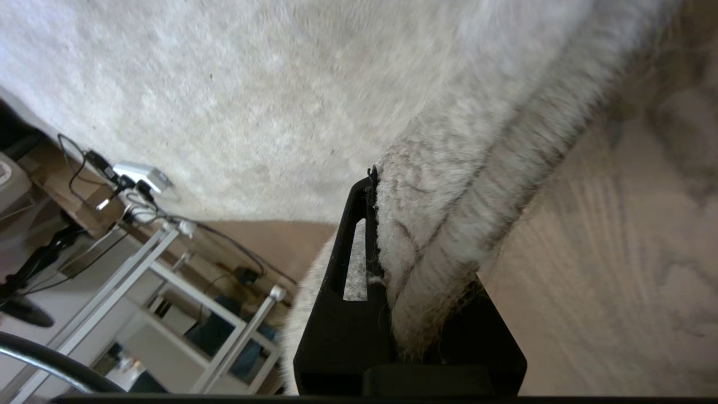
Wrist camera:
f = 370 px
The actual distance between the point at (146, 354) and the point at (293, 276) is close to 79.3 centimeters.
The point at (287, 104) appears at a camera distance of 37.8 centimeters.
Between the point at (61, 192) and the point at (293, 276), the one that lies farther from the camera is the point at (61, 192).
The distance separating the point at (60, 139) and the point at (197, 271) is roughly 80.2 centimeters.
Of the point at (579, 251) and the point at (146, 354), the one farther from the camera is the point at (146, 354).
Seen from the camera, the point at (60, 139) lies at a depth of 111.1 centimeters.
From the viewpoint of this photo, the point at (197, 271) is 170.8 centimeters away.
